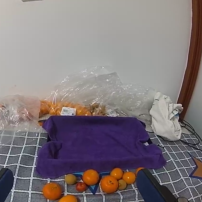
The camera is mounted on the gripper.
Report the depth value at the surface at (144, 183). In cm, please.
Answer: 9.2 cm
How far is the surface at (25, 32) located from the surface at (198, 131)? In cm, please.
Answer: 94.4 cm
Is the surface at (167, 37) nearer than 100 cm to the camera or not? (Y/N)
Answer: Y
